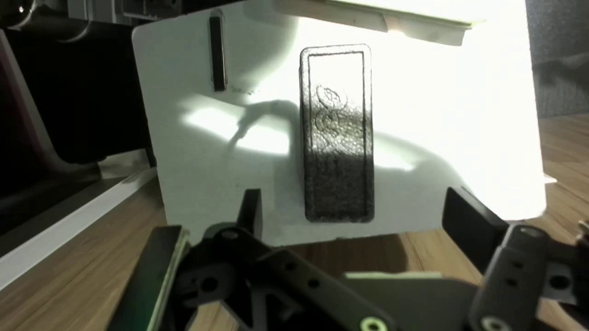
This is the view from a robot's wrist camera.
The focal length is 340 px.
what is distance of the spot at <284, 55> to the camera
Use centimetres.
26.6 centimetres
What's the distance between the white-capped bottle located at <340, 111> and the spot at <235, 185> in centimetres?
not visible
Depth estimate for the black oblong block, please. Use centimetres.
25.2 centimetres
